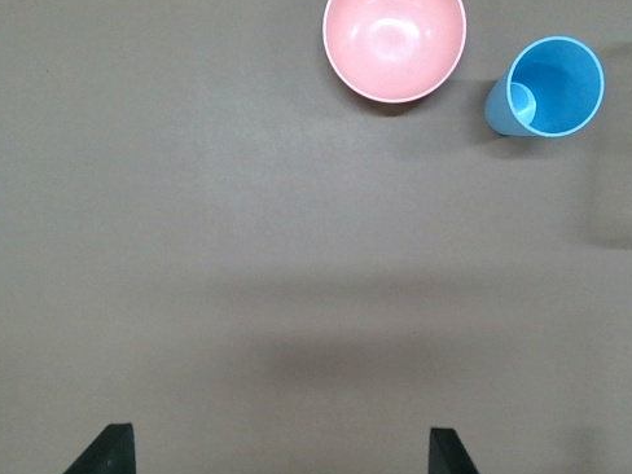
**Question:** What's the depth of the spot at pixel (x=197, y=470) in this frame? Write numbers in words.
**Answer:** twenty-two inches

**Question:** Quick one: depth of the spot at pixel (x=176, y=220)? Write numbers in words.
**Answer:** twenty-one inches

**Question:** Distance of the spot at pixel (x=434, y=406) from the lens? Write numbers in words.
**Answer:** twenty-two inches

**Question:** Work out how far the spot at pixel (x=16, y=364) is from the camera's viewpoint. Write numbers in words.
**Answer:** twenty-two inches

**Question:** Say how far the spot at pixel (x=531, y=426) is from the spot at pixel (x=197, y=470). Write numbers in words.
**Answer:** fifteen inches

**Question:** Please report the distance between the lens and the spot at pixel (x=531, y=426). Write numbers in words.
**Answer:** twenty-two inches

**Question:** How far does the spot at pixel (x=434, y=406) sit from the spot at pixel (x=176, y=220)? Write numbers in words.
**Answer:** fourteen inches

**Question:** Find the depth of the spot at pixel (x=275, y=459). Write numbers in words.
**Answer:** twenty-two inches

